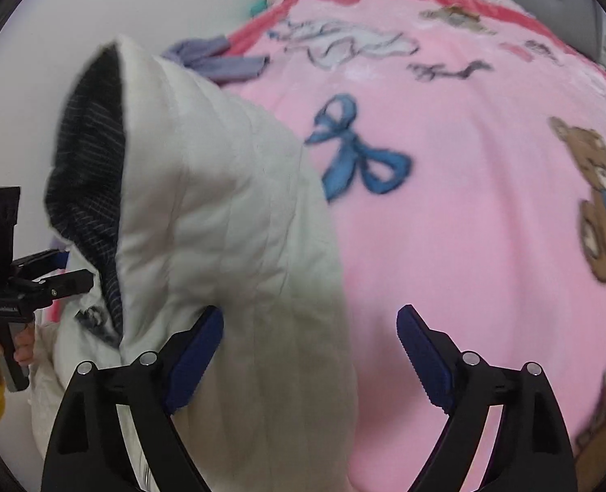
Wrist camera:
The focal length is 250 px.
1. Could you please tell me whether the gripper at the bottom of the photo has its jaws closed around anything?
No, its jaws are open and not closed around anything.
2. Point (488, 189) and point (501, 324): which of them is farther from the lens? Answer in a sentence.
Of point (488, 189) and point (501, 324), the more remote from the camera is point (488, 189).
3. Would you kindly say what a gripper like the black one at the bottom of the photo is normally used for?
It is normally used for grasping and moving objects.
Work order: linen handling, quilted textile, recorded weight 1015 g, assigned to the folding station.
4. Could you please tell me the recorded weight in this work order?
1015 g
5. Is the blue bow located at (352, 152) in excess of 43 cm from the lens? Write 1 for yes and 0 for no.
0
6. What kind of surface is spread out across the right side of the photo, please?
Pink patterned fabric
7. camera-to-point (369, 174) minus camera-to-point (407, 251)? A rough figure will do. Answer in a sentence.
The distance from the camera to point (369, 174) exceeds that to point (407, 251) by 3 cm.
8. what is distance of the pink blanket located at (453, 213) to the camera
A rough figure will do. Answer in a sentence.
Measured from the camera, the pink blanket located at (453, 213) is 17 cm away.
